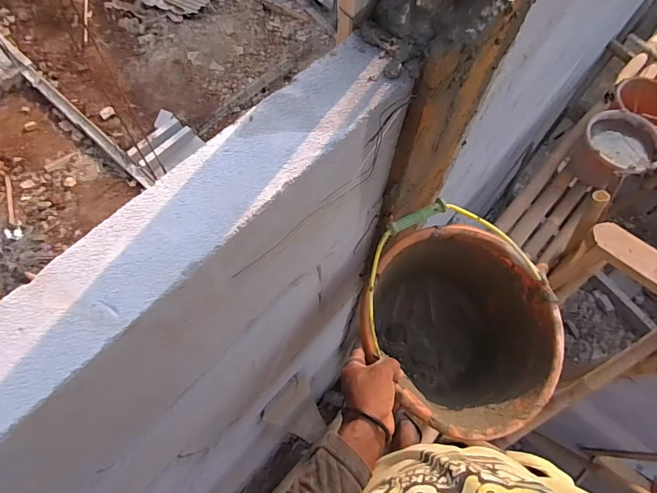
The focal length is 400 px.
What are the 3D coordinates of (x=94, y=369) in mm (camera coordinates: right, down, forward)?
(-143, 75, 242)

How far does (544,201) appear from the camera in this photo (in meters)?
1.66

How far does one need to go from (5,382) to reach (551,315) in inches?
23.54

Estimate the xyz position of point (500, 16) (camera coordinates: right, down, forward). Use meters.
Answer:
(0.145, -0.195, 0.335)

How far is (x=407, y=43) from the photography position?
0.34 metres

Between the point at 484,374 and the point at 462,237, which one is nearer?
the point at 462,237

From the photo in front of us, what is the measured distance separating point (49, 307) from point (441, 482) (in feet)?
1.09

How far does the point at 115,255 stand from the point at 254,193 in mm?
101

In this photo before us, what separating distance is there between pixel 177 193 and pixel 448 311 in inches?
23.18

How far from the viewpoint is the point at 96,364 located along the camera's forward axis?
0.790 ft

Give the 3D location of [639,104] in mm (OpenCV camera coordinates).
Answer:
(1330, -605, 1694)

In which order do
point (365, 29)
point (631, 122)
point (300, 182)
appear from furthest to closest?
point (631, 122), point (365, 29), point (300, 182)

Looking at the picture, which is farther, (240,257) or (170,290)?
(240,257)

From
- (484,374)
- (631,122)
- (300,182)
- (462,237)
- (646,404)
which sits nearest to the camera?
(300,182)

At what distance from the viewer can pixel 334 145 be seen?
0.994ft

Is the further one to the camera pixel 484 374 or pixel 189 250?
pixel 484 374

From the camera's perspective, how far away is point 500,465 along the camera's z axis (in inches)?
14.54

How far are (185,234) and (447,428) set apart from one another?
0.42 meters

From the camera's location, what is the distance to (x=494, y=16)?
0.33 metres

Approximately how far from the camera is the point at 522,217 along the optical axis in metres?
1.63

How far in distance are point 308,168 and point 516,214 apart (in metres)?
1.56

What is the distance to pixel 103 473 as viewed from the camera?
378 mm

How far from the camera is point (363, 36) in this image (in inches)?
13.58
